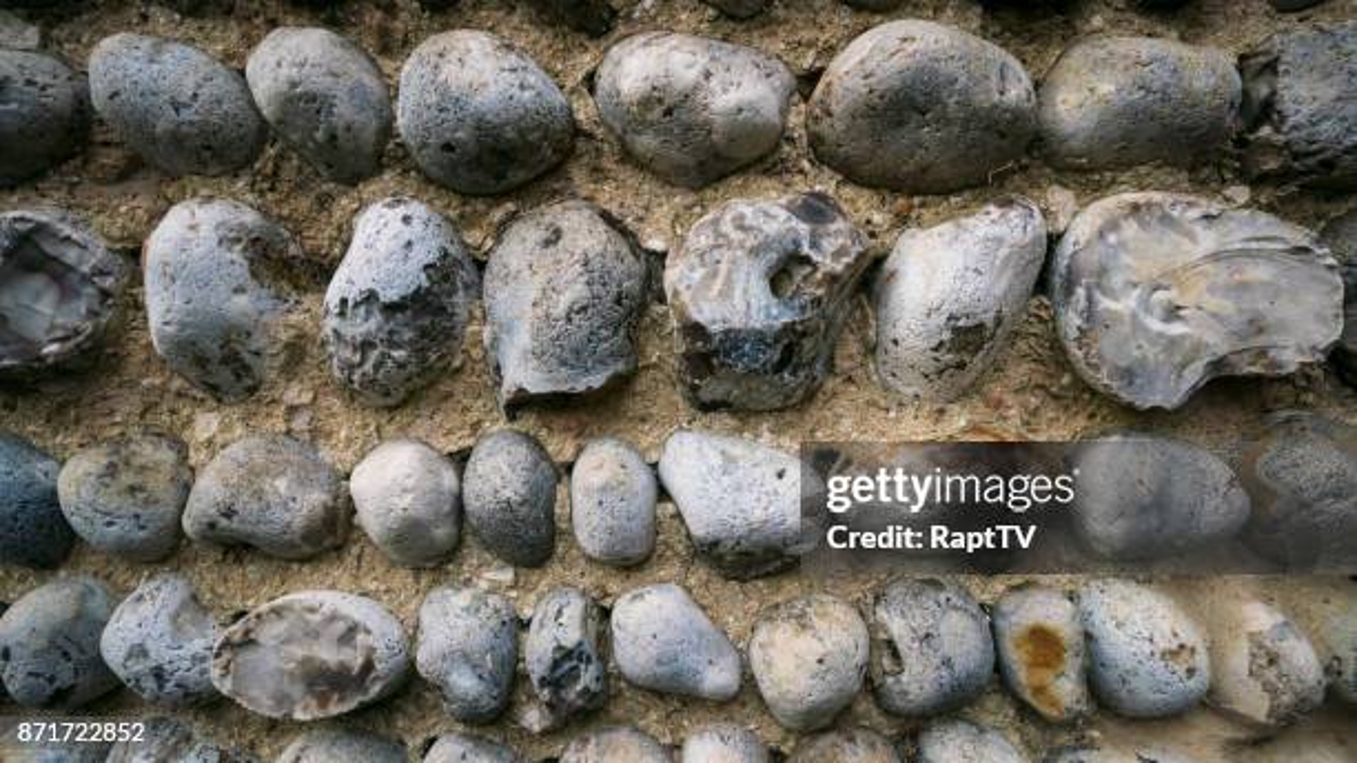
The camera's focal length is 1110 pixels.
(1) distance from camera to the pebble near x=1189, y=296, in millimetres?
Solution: Approx. 592 millimetres
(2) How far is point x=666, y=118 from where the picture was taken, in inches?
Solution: Approx. 23.3 inches
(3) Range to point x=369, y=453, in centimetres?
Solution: Approx. 64.3 centimetres
